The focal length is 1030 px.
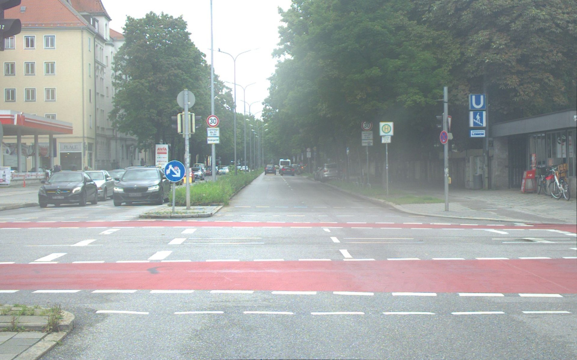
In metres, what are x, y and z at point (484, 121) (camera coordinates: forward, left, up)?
(46.97, -9.01, 2.51)

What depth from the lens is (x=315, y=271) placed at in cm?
1450

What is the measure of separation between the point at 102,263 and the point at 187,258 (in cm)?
136

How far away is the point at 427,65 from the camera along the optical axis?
151ft

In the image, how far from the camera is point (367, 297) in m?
11.7

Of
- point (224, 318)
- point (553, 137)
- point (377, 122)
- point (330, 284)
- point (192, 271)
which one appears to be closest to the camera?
point (224, 318)

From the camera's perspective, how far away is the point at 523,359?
8.12 metres

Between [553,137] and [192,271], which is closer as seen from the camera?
[192,271]

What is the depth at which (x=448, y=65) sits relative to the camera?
49698mm

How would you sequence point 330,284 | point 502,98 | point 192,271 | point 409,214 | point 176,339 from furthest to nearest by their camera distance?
point 502,98
point 409,214
point 192,271
point 330,284
point 176,339

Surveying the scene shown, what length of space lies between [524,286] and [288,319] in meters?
4.04

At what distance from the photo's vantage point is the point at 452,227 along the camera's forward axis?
2454 centimetres

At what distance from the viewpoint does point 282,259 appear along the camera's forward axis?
16306mm

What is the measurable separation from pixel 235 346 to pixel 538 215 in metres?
22.2

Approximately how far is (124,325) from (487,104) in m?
39.3

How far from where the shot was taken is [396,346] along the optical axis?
341 inches

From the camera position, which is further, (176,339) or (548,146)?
(548,146)

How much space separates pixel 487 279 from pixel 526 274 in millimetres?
879

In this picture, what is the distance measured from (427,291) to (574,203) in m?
22.8

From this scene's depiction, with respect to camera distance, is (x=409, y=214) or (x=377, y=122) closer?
(x=409, y=214)

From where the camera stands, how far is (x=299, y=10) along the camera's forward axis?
240ft

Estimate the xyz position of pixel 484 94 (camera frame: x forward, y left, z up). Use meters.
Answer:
(46.97, -9.03, 3.70)

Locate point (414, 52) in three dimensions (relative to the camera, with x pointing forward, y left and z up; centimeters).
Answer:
(4746, -591, 569)
